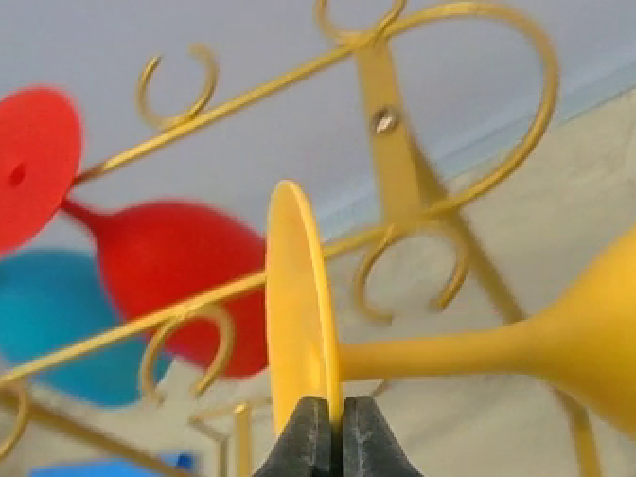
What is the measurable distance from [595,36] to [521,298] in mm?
212

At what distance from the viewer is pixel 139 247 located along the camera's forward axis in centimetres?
38.3

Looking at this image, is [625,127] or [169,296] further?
[625,127]

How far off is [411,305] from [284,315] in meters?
0.458

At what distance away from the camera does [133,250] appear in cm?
38.2

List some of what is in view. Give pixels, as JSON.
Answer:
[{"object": "wine glass rack", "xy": [394, 144]}, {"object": "blue glass", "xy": [40, 305]}, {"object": "red glass", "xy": [173, 258]}]

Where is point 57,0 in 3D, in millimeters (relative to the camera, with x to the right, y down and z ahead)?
(-157, -142, 520)

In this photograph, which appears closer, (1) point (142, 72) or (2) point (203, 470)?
(1) point (142, 72)

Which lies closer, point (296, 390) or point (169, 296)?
point (296, 390)

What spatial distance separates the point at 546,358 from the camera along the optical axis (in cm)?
16.8

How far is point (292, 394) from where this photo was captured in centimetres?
17.4

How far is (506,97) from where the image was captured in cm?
66.4

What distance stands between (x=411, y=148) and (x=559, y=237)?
14.84 inches

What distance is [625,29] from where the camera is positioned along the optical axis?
63.9 cm

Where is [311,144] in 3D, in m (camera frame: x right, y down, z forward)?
(-0.005, -0.072, 0.659)

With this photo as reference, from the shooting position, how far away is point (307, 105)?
0.626m

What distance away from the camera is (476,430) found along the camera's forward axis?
0.548 m

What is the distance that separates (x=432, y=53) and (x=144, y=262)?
324 mm
